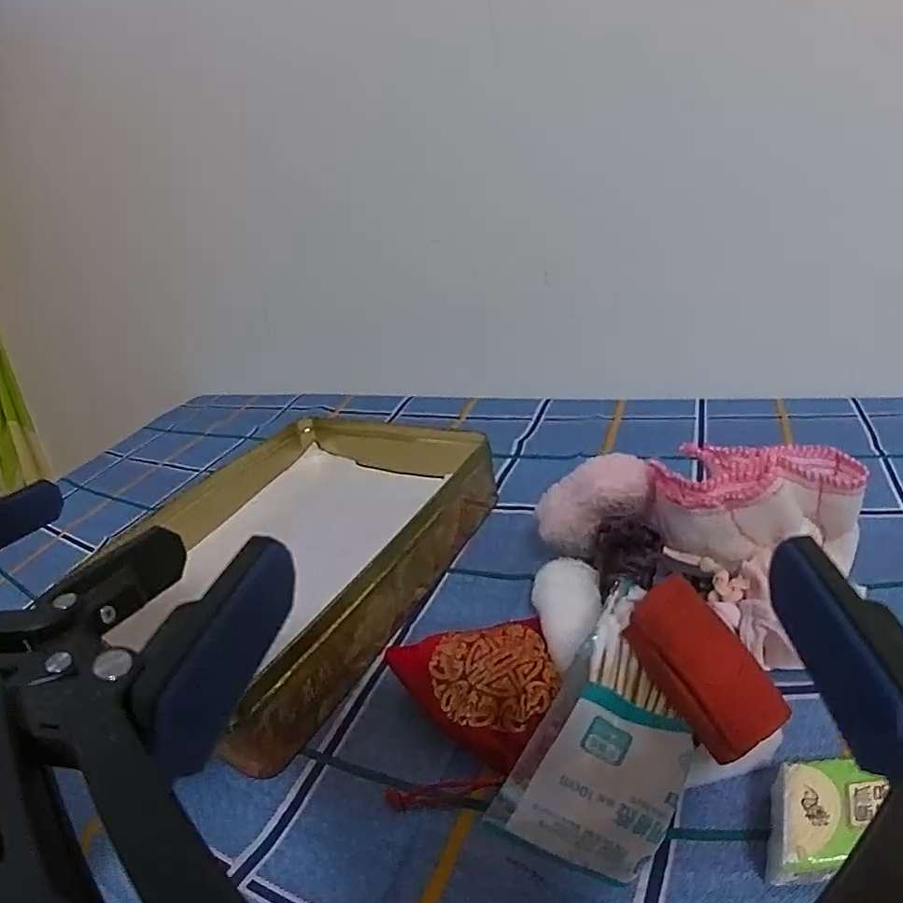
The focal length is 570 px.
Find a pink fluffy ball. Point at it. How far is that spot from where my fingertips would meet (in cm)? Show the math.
Where the fingertips would meet: at (533, 536), depth ≈ 12.9 cm
Pink fluffy ball: at (593, 501), depth ≈ 30.4 cm
Forward = object depth − fingertip depth = 30.4 − 12.9 = 17.5 cm
Right of the fingertips ≈ 3.4 cm
Down from the fingertips ≈ 3.0 cm
Total distance = √(forward² + right² + down²) = √(17.5² + 3.4² + 3.0²) = 18.1 cm
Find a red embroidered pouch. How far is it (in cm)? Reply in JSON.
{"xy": [489, 684], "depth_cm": 22.5}
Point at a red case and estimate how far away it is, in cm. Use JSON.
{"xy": [704, 673], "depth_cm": 18.0}
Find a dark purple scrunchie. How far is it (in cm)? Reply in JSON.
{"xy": [626, 547], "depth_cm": 28.5}
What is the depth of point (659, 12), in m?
0.430
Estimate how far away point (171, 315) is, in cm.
72.5
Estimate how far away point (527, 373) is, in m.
0.602
